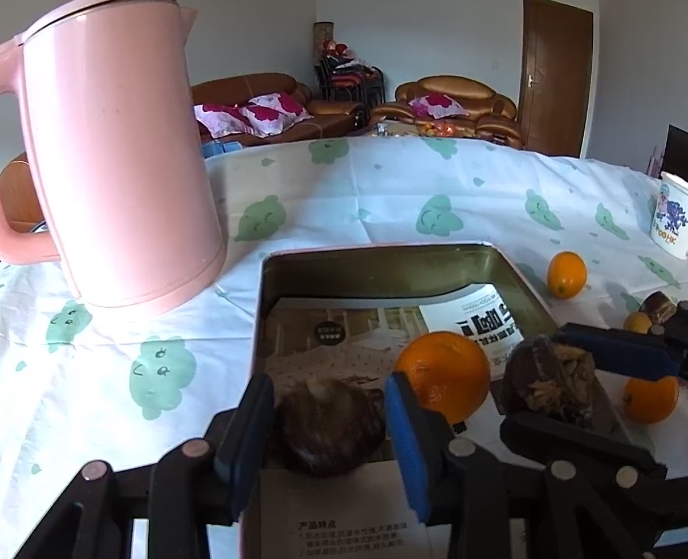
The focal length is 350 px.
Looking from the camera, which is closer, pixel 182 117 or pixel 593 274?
pixel 182 117

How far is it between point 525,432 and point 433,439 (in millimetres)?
37

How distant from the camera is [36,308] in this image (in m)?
0.21

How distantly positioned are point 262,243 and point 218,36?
10.728 ft

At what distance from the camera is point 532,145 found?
3.59 meters

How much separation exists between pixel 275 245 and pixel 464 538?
0.902ft

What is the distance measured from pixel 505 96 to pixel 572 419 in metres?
4.14

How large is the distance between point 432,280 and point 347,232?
116 mm

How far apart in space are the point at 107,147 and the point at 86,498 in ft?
0.64

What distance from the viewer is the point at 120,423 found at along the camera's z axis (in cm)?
14.9

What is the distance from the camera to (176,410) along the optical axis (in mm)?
161

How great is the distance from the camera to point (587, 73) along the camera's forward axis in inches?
109.99

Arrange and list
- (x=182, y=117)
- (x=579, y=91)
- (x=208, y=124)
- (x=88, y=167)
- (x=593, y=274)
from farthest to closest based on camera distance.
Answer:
1. (x=579, y=91)
2. (x=208, y=124)
3. (x=593, y=274)
4. (x=182, y=117)
5. (x=88, y=167)

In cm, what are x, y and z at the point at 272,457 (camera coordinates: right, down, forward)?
(-3.2, 8.0, 14.1)

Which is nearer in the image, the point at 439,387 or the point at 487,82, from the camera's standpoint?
the point at 439,387

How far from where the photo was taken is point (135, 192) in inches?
7.44

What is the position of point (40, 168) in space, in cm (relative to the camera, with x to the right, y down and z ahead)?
(-19.6, -7.6, 15.4)

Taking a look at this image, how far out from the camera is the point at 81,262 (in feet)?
0.64

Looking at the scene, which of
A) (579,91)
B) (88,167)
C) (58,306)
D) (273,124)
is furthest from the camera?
(579,91)

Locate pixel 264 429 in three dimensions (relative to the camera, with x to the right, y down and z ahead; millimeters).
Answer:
(-24, 46, 98)

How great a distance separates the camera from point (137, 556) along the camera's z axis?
96 mm

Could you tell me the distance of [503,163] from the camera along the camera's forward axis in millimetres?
379
